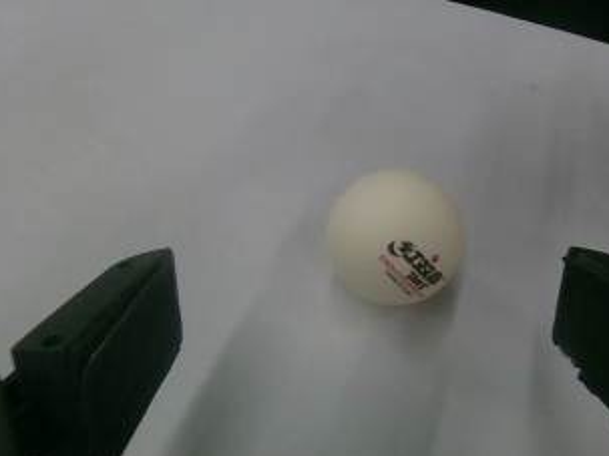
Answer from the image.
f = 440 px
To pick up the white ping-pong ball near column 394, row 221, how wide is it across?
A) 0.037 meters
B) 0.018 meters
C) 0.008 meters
A)
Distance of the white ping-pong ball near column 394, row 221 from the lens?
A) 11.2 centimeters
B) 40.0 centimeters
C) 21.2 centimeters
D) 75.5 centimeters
A)
